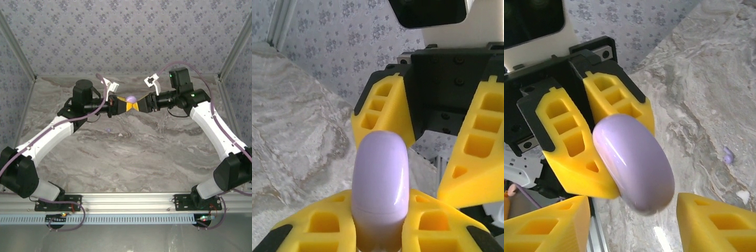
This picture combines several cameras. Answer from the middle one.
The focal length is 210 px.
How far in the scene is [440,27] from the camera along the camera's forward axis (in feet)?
0.462

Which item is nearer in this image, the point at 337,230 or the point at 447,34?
the point at 337,230

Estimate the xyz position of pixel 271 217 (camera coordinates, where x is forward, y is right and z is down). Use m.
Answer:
(0.335, -0.176, 0.151)

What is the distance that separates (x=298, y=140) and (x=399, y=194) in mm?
449

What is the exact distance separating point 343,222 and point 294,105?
0.530 metres

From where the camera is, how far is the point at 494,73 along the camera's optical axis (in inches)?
4.21

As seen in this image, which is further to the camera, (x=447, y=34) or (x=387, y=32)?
(x=387, y=32)

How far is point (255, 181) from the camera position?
0.358m

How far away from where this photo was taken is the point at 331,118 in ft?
1.930

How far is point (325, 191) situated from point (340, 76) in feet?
1.460

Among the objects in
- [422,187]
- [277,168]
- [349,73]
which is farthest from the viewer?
[349,73]

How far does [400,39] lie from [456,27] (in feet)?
1.740

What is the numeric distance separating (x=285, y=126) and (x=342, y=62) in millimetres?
333

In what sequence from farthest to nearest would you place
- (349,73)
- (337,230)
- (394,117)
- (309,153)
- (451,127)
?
1. (349,73)
2. (309,153)
3. (451,127)
4. (394,117)
5. (337,230)

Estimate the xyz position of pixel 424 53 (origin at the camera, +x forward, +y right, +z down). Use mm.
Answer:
(139, 32, -49)

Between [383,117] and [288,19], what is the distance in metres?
0.734

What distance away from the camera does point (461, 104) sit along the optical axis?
147 millimetres

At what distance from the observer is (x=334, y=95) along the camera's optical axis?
2.219ft

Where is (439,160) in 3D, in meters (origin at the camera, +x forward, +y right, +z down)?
(0.755, 0.223, 0.128)

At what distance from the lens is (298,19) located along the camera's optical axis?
68.4cm

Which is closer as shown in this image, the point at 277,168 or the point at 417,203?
the point at 417,203

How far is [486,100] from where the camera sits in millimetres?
104

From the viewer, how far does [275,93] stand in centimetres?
53.5
